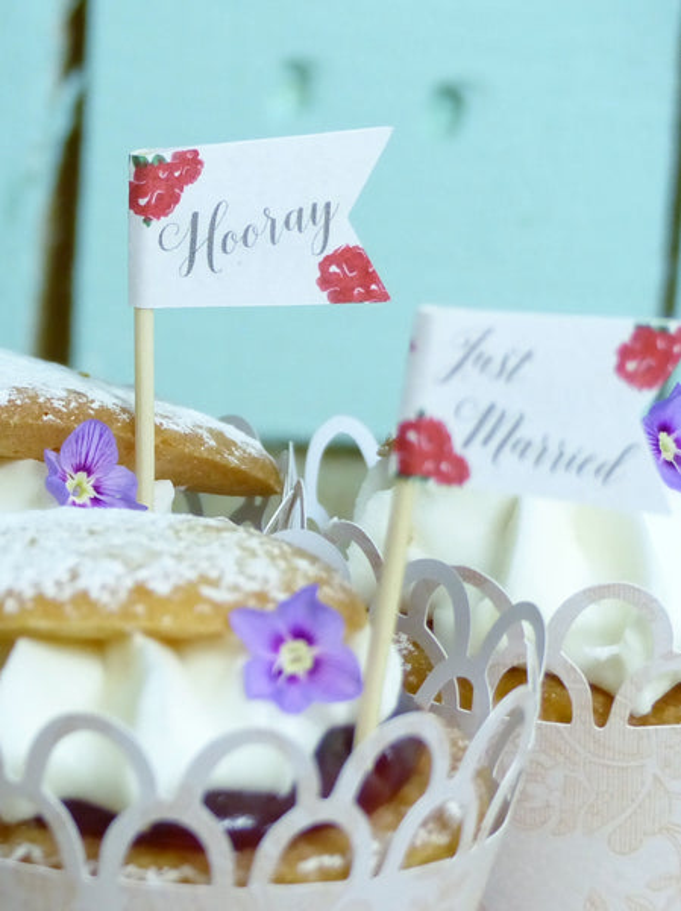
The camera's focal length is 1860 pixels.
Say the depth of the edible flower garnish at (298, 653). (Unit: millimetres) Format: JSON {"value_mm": 243}
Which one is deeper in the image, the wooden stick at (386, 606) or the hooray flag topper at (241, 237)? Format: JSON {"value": "hooray flag topper"}
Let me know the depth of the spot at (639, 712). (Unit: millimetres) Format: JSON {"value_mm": 300}
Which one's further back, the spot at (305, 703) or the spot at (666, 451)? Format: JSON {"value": "spot at (666, 451)"}
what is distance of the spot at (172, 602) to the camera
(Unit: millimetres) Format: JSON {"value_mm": 244}
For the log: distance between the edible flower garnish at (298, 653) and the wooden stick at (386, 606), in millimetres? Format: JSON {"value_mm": 15}
